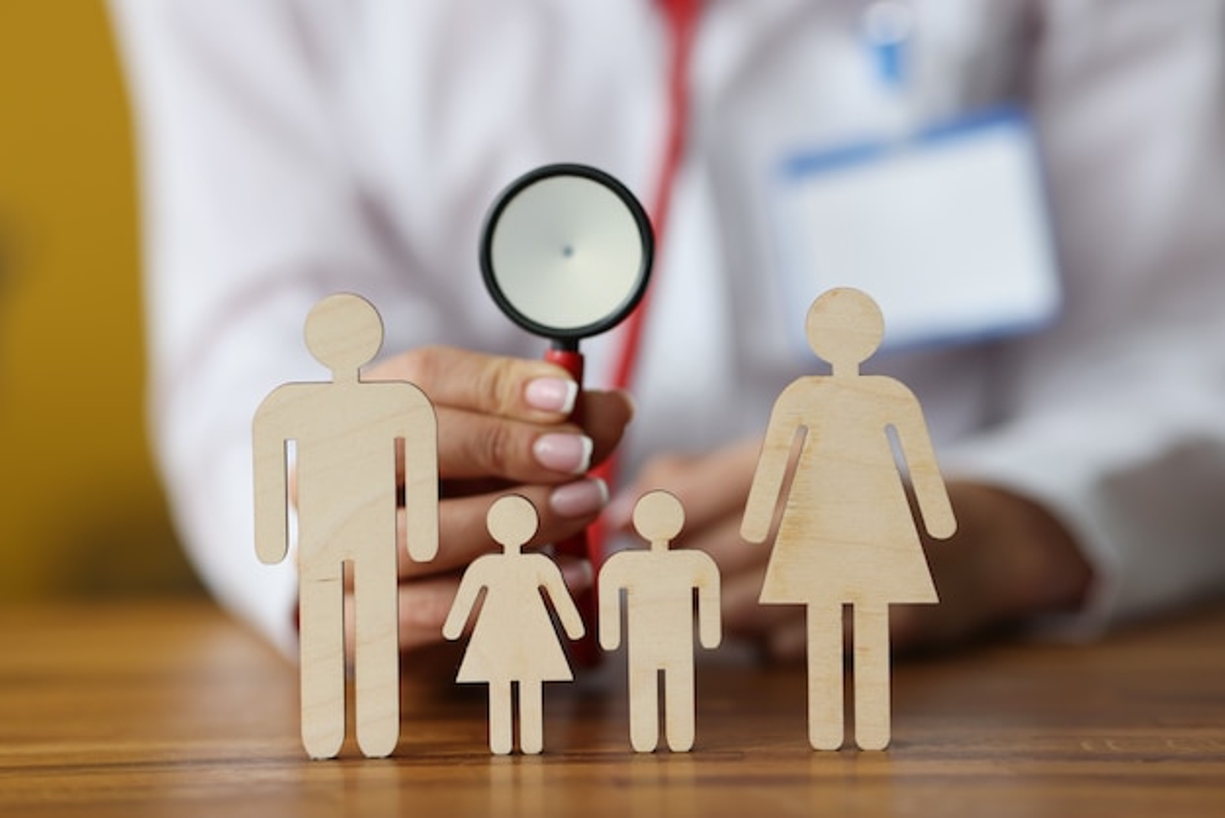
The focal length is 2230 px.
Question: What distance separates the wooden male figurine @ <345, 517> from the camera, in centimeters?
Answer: 49.3

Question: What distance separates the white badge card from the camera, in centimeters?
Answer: 79.2

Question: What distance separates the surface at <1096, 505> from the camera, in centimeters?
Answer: 70.6

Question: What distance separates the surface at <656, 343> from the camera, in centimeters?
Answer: 81.3

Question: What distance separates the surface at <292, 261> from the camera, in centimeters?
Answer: 78.1

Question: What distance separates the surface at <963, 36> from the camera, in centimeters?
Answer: 83.0

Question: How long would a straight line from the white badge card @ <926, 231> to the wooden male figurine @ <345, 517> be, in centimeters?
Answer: 35.5

